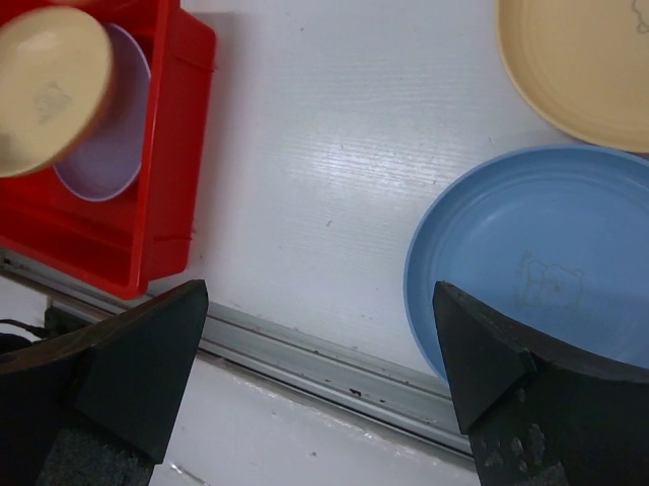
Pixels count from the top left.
Q1. After going 10 cm forward, am I still short of the yellow-orange round plate at (575, 55)? Return a boolean.
A1. true

Q2. How far is the light blue plate at (539, 232) from where the fingertips are?
A2. My estimate: 20.7 cm.

